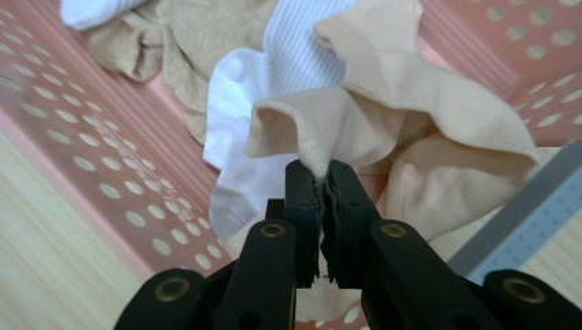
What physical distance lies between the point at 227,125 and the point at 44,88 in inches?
3.35

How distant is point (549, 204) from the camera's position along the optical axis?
9.8 cm

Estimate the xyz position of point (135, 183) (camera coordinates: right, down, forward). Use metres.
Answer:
(-0.071, 0.008, 0.137)

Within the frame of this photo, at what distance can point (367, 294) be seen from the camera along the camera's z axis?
0.076 m

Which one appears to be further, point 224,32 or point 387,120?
point 224,32

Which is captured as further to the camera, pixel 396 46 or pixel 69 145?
pixel 396 46

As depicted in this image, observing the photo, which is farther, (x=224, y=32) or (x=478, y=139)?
(x=224, y=32)

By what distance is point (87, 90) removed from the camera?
17.4 cm

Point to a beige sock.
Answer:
(412, 117)

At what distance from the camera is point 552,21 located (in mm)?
143

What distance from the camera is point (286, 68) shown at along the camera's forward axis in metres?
0.160

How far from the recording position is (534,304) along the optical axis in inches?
2.06

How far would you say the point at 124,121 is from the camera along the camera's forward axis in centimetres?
18.0

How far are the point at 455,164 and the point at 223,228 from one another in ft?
0.406

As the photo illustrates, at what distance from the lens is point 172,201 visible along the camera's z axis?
15.1 cm

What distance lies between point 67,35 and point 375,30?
0.187 meters

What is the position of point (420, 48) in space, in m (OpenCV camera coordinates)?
(0.080, -0.072, 0.182)

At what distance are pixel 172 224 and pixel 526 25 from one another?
203 mm
